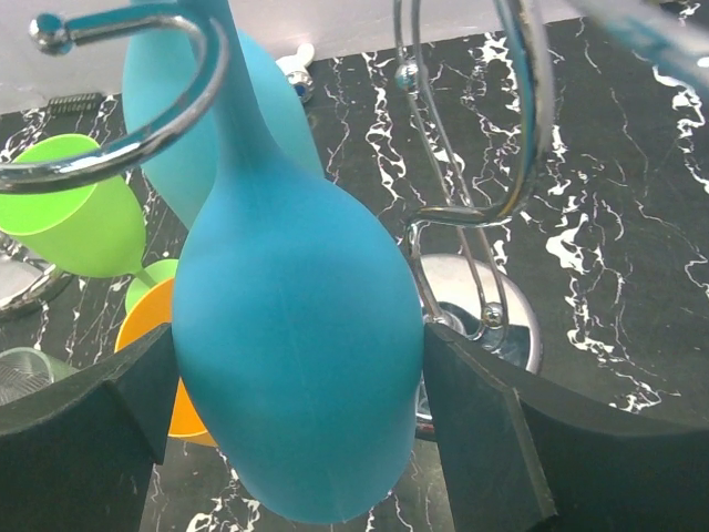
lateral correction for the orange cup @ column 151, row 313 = Left
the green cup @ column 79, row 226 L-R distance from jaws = Left 13.6 centimeters
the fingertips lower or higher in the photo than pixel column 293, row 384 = Higher
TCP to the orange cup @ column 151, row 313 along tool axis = 6.5 centimeters
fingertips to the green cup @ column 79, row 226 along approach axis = 13.5 centimeters
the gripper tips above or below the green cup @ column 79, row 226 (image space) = Below
